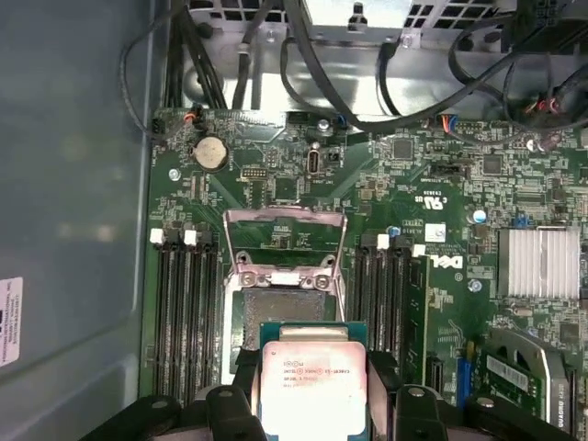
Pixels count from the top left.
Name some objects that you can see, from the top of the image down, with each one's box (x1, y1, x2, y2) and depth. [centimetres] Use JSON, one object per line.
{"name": "black cable", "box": [232, 0, 274, 109], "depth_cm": 25.3}
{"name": "black cable", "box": [284, 1, 520, 133], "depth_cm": 17.9}
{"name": "black cable", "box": [119, 5, 184, 141], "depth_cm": 21.7}
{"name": "black cable", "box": [179, 6, 228, 109], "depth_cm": 25.0}
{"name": "black cable", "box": [448, 14, 514, 103], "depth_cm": 22.7}
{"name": "black cable", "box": [279, 37, 337, 118], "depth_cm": 25.3}
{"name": "black cable", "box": [376, 41, 401, 116], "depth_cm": 24.7}
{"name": "black cable", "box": [448, 54, 588, 147], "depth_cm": 23.2}
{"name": "black cable", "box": [557, 63, 588, 96], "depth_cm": 22.1}
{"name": "black cable", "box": [554, 78, 588, 103], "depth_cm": 22.5}
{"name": "green motherboard", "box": [140, 110, 588, 415], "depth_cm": 23.5}
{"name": "silver heatsink", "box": [498, 229, 581, 300], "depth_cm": 22.5}

